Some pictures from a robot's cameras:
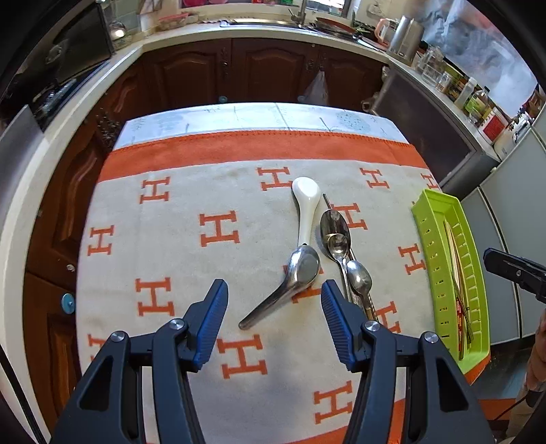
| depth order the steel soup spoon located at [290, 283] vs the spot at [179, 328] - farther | steel soup spoon located at [290, 283] |
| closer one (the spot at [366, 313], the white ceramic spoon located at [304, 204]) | spot at [366, 313] |
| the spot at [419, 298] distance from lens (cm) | 23.6 |
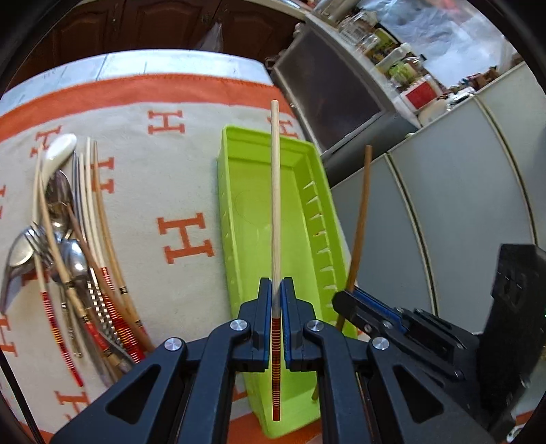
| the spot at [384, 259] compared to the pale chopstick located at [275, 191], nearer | pale chopstick located at [275, 191] |
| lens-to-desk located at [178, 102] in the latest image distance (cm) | 22.2 |
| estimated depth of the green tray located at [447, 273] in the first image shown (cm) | 21.2 |
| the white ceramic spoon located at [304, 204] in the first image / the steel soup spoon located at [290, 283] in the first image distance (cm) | 10.6 |
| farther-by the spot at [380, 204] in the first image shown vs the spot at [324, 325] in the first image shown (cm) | 8.6 |
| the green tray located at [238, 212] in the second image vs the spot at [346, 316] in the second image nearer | spot at [346, 316] in the second image |
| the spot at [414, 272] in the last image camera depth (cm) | 46.7 |
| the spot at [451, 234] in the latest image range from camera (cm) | 37.6 |
